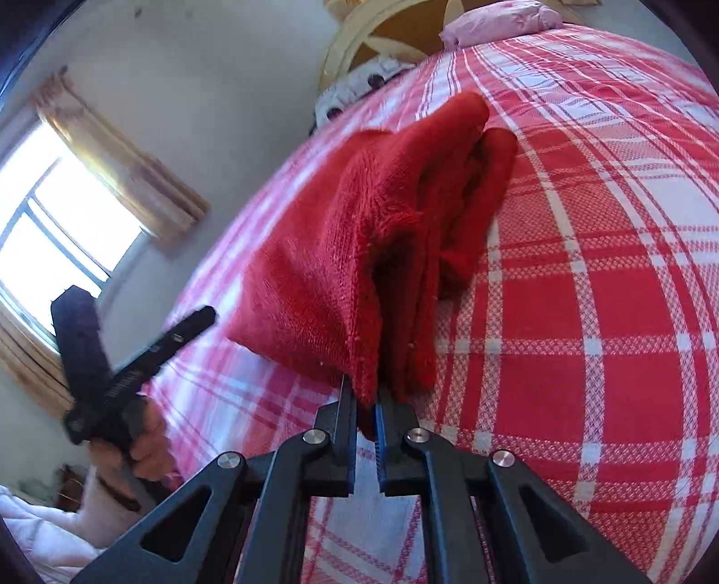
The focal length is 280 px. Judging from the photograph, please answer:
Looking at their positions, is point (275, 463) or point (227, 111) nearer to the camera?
point (275, 463)

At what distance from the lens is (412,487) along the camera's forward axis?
0.204ft

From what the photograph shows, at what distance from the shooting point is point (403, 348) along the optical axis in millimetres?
115

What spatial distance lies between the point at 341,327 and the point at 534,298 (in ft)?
0.286

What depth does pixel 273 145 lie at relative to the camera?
1.972 metres

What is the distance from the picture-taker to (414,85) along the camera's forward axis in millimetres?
664

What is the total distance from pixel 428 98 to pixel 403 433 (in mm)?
591

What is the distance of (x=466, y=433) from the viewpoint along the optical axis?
89 millimetres

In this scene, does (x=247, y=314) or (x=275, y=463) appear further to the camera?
(x=247, y=314)

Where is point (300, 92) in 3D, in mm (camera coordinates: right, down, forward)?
(-427, -1463, 1620)

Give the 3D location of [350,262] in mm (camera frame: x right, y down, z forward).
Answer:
(-4, -13, 119)

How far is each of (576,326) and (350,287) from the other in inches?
3.63

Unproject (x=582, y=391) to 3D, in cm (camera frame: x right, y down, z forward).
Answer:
(7.5, 3.2, 6.7)

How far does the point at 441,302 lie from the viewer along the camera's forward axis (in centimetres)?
13.5

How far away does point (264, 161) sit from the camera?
1.892 metres

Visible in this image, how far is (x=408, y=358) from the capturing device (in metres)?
0.115

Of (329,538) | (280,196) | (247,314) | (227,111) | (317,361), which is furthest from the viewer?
(227,111)

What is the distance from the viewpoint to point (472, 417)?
9.1 cm

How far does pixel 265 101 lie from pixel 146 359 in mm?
2318

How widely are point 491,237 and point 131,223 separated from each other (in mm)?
1871

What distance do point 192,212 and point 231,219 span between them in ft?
1.009

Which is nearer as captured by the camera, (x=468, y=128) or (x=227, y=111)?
(x=468, y=128)

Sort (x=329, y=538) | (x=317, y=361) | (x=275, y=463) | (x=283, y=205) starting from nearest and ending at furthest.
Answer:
1. (x=275, y=463)
2. (x=329, y=538)
3. (x=317, y=361)
4. (x=283, y=205)
